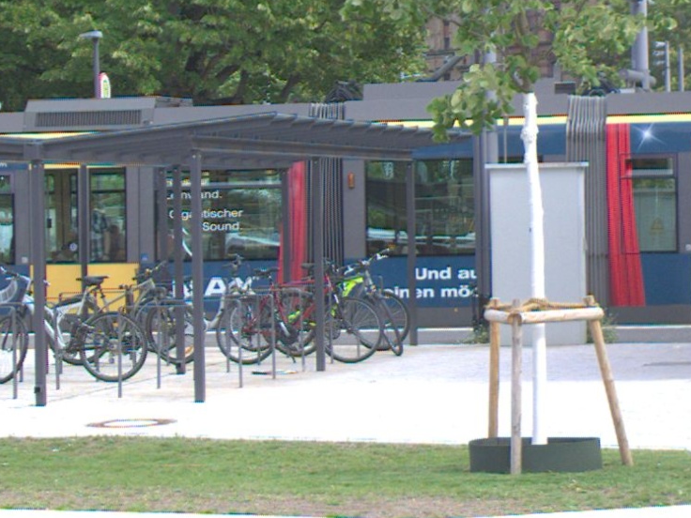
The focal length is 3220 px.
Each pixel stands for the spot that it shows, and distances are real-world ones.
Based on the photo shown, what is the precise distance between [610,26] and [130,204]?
22085 mm

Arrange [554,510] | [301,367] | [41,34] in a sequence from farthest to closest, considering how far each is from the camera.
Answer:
[41,34]
[301,367]
[554,510]

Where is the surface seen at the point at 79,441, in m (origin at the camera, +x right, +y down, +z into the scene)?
(-2.13, 1.45, 25.69)

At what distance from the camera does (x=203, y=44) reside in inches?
2879

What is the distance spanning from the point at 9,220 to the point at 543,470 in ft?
74.3

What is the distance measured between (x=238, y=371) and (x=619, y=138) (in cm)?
961

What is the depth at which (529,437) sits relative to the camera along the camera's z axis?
21.8m

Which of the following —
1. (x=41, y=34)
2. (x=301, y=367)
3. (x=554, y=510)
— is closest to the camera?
(x=554, y=510)

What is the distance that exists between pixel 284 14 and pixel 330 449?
157 feet

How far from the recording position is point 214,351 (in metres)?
34.6

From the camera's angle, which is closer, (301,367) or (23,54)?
(301,367)

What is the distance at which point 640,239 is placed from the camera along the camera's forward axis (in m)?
40.9

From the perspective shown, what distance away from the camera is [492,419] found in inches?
1005

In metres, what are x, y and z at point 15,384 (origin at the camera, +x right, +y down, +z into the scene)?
(-3.29, 1.24, 31.97)

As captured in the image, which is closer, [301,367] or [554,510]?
[554,510]

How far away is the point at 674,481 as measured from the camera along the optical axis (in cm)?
1961

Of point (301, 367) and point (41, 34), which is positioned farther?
point (41, 34)

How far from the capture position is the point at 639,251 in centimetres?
4098

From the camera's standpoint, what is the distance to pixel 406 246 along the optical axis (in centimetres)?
3552

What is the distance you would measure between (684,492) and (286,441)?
683 centimetres

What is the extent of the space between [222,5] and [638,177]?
38.1 meters

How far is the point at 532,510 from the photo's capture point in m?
17.3

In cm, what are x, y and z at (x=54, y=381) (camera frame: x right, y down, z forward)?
(-290, 122, 3209)
